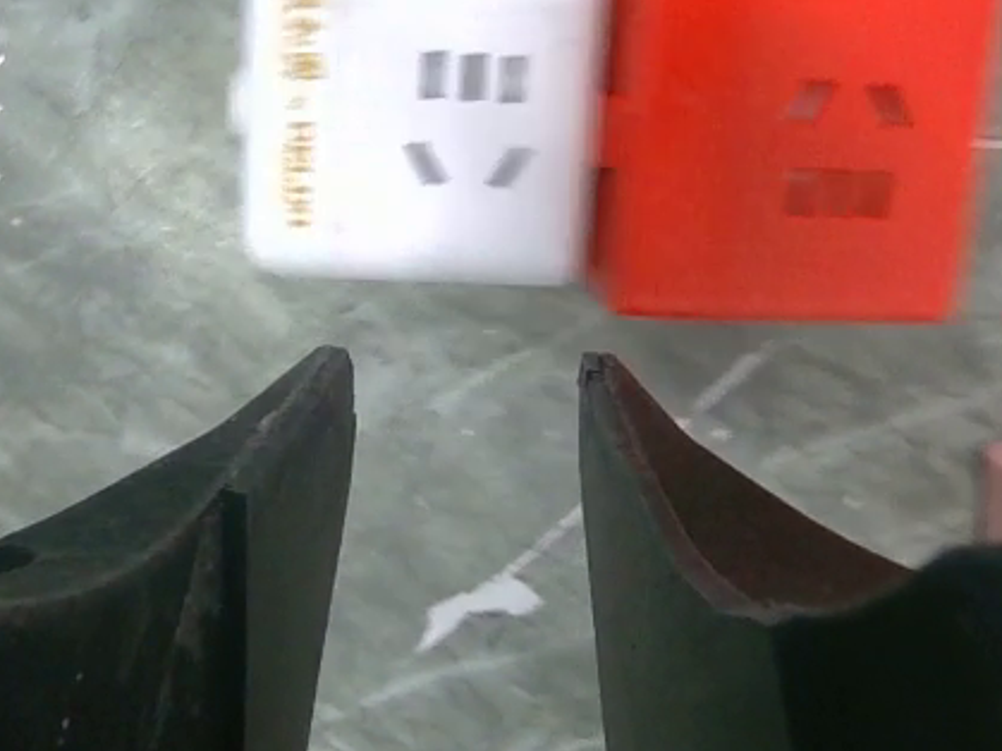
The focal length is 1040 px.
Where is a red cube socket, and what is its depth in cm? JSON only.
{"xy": [797, 101], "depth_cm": 16.2}
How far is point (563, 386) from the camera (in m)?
0.240
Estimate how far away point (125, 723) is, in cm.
6.1
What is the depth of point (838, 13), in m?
0.160
